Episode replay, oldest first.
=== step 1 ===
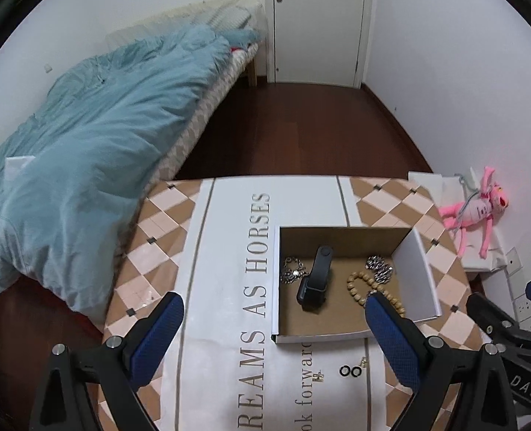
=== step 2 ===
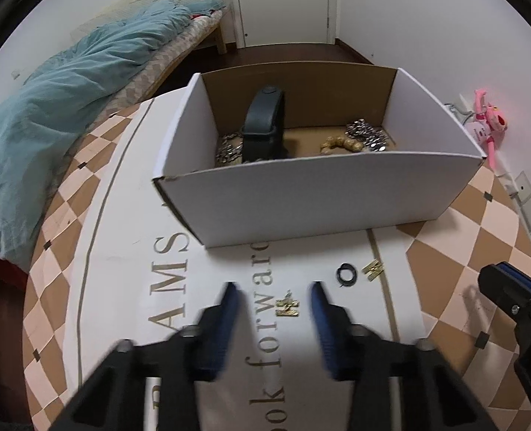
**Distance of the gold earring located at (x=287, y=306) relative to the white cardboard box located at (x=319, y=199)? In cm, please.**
6.3

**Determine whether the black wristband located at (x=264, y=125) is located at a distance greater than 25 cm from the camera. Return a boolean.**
False

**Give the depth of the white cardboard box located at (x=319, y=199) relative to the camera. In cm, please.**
11.0

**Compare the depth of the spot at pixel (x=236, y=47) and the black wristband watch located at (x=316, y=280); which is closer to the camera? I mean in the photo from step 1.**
black wristband watch located at (x=316, y=280)

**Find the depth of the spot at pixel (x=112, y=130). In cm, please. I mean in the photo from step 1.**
32.2

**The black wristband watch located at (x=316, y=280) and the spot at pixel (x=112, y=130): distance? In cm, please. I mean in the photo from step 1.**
40.9

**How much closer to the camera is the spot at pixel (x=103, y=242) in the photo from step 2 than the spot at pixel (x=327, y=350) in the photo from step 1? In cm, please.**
6.6

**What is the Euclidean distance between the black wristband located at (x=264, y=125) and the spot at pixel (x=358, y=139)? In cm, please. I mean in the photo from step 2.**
10.4

